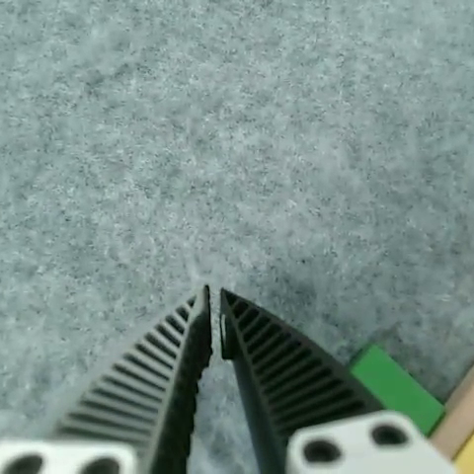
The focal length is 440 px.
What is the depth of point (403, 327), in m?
0.178
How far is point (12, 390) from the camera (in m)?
0.160
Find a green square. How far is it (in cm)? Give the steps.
Location: (397, 388)
Edges: (357, 353), (435, 425)
Apparent size = √((435 - 357)² + (425 - 353)²) = 106 px
Actual size ≈ 3.7 cm
Distance from the camera = focal length · actual size / apparent size = 440 · 3.7 / 106 = 15.4 cm
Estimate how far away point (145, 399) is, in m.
0.085
